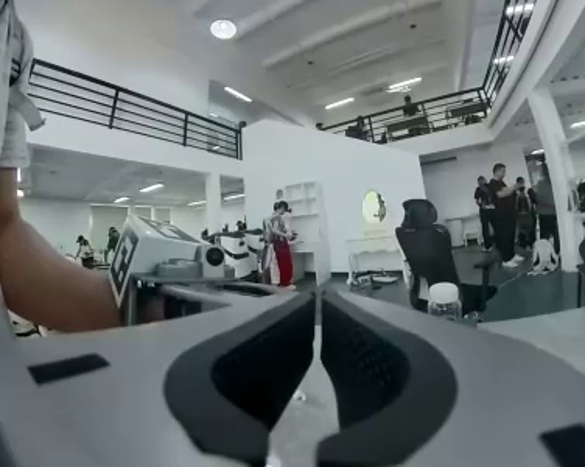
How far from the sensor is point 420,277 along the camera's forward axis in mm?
1619

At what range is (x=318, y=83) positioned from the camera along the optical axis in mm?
6420

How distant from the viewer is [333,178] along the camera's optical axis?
4406 millimetres

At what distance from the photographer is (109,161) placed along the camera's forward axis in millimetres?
3417

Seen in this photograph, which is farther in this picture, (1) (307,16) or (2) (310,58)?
(2) (310,58)

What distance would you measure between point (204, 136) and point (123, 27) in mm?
2931

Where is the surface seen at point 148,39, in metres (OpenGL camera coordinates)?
(-3.198, 3.795, -3.501)

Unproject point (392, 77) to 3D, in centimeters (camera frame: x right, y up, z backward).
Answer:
(320.9, 497.4, -600.2)

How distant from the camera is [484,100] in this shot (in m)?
3.70

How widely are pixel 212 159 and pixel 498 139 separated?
256.96 inches

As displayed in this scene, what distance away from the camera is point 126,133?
3443 mm

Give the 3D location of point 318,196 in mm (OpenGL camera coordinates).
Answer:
(491, 698, -4473)

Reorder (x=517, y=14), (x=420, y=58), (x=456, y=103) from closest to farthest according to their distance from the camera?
(x=517, y=14)
(x=456, y=103)
(x=420, y=58)

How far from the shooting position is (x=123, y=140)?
342.8cm

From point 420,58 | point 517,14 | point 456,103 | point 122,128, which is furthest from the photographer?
point 420,58

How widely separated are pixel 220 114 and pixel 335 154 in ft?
11.11

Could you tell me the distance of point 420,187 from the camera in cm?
374.3

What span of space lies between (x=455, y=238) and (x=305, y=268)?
3648mm

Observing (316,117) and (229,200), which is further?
(316,117)

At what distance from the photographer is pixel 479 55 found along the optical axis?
4304 millimetres

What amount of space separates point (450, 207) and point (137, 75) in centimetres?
747.3

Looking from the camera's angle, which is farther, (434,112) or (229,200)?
(229,200)

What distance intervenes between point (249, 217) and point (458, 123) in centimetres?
541.6
